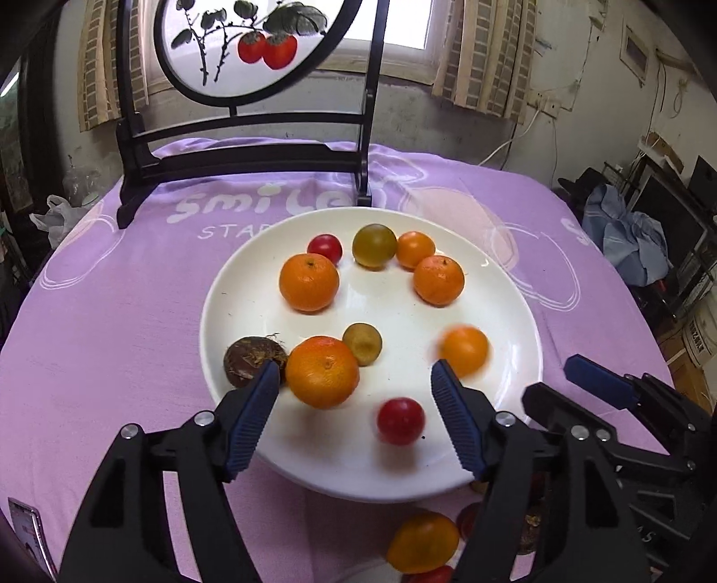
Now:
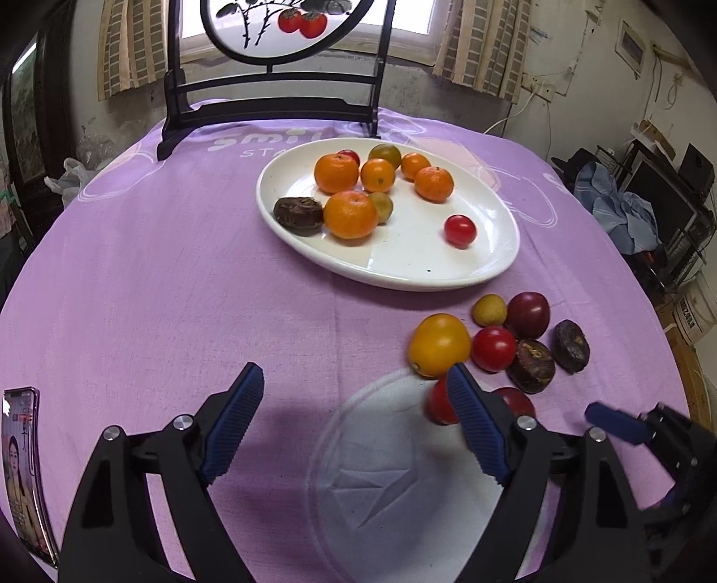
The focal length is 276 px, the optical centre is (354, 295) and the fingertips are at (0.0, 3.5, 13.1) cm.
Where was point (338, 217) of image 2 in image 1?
[305, 389]
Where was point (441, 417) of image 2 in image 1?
out of view
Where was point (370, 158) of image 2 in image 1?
[355, 247]
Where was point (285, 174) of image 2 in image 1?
[244, 280]
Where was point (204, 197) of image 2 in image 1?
[154, 308]
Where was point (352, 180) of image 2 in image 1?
[327, 294]
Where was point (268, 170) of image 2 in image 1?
[222, 280]
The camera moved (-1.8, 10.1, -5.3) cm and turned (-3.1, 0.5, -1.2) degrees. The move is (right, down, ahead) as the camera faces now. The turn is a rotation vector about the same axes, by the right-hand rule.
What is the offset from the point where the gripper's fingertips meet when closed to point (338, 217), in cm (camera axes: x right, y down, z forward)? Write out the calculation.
Same point in image 1: (305, 389)
Lens distortion: small
With the camera's turn undone = (305, 389) rotated by (3.1, -0.5, 1.2) degrees = (302, 372)
Disparity in y = 372 - 217 = 155 px
Pixels from centre = 372 - 295 = 77 px
Depth = (focal length * move down - pixels from centre * move ahead) / disparity = (276 * 10.1 - 77 * (-5.3)) / 155 = (2787.6 - (-408.1)) / 155 = 3195.7 / 155 = 20.6 cm
Right of the camera ~ -1.3 cm
Down from the camera ~ -6.0 cm
Offset = (right, down, depth) - fingertips = (-1.3, -6.0, 20.6) - (0.0, 3.5, 13.1) = (-1.3, -9.5, 7.5) cm
Is that point where the fingertips would close? no
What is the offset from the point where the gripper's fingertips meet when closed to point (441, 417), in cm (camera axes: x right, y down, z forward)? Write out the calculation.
Same point in image 1: out of view, so can't triangulate
Depth by eye ~ 13.7 cm
Right of the camera ~ 4.8 cm
Down from the camera ~ 6.7 cm
Offset = (right, down, depth) - fingertips = (4.8, 6.7, 13.7) - (0.0, 3.5, 13.1) = (4.8, 3.2, 0.6) cm
Is that point where the fingertips would close? no
